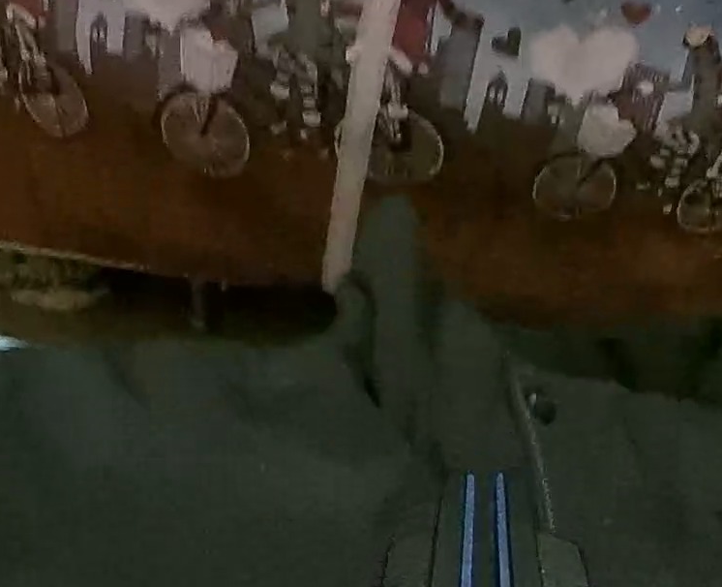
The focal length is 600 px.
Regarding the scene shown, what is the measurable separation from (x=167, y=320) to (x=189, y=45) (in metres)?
0.470

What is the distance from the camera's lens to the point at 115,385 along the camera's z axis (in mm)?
176

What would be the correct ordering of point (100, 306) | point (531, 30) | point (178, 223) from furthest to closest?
point (100, 306) > point (178, 223) > point (531, 30)

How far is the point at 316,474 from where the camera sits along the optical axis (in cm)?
16.1

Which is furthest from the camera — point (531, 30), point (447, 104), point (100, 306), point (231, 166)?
point (100, 306)

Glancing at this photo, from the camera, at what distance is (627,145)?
53.3cm

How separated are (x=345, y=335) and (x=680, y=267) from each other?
1.974 ft

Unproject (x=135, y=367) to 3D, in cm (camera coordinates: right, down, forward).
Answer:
(-7.4, 2.2, 18.3)

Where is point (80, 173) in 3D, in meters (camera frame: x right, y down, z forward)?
(-0.319, -0.135, 0.610)

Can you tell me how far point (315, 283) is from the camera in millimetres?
700

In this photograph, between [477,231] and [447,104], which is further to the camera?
[477,231]

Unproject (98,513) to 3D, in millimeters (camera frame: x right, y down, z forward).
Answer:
(-77, 60, 150)

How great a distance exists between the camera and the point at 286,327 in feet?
2.831

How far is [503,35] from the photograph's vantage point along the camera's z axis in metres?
0.468

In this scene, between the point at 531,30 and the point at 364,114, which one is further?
the point at 364,114

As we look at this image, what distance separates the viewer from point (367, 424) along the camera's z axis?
170 millimetres

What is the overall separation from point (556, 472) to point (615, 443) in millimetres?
33

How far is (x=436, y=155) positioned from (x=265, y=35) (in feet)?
0.649

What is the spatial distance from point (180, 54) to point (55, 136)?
0.191 metres

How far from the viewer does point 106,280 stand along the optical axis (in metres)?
0.861

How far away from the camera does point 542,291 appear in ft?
2.217

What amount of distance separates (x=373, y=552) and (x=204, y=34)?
0.474 m

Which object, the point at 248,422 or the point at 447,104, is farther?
the point at 447,104
